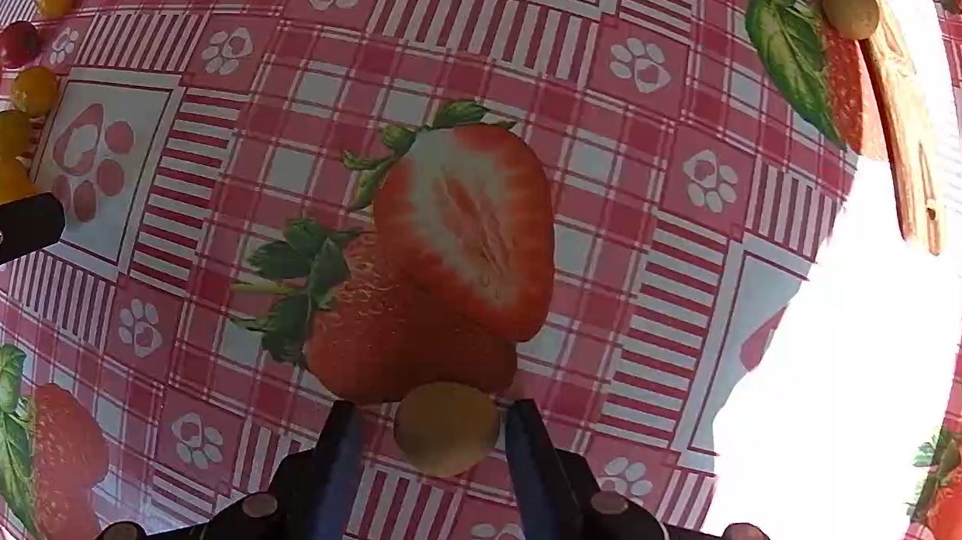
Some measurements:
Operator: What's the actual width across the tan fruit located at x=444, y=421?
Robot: 25 mm
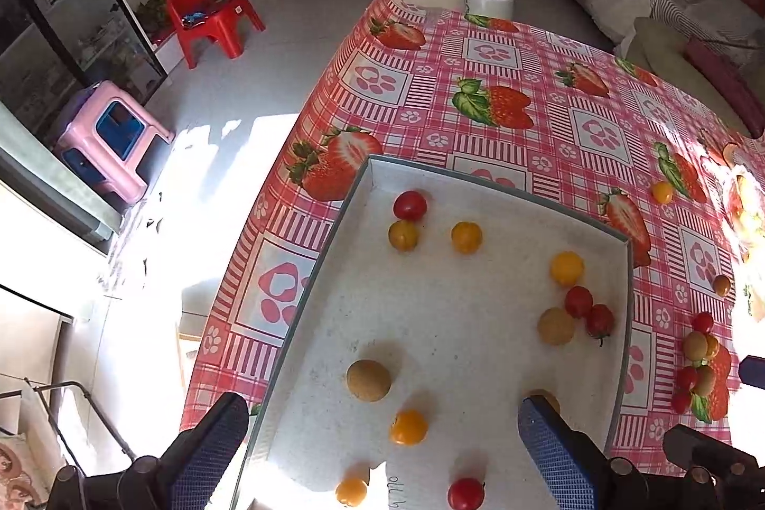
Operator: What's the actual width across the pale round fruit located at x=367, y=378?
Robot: 26 mm
